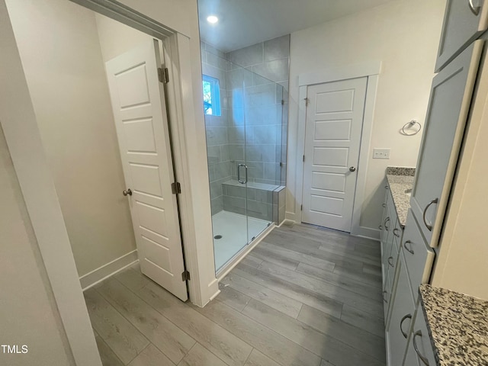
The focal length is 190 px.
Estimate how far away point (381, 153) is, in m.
2.463
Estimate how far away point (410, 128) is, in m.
2.264
